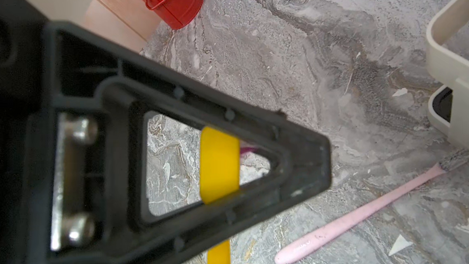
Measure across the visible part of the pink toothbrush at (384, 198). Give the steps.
Physical size ≈ 18.9 cm
Edge pixels: (275, 263), (466, 151)
Size in the image = √((466 - 275)² + (263 - 151)²) = 221 px
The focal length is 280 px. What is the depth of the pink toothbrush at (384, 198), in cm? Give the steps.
Depth = focal length · physical size / size in the image = 280 · 18.9 / 221 = 23.9 cm
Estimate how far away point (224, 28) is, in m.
0.478
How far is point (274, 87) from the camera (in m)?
0.369
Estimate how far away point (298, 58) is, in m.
0.363
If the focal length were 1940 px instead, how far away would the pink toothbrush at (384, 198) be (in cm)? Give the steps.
Depth = focal length · physical size / size in the image = 1940 · 18.9 / 221 = 165.9 cm
